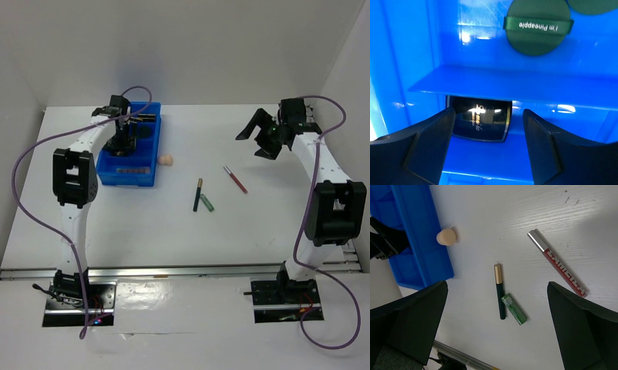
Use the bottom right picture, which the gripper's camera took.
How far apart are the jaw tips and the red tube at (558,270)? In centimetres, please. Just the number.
15.2

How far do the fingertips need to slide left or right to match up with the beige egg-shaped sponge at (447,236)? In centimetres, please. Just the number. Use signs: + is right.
-12.7

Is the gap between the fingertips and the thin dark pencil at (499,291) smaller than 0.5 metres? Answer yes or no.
yes

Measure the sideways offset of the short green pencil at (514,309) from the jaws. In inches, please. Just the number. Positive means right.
+1.1

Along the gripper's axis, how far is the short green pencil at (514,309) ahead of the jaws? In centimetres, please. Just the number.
7.6

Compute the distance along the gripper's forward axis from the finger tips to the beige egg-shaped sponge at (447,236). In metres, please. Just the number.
0.225

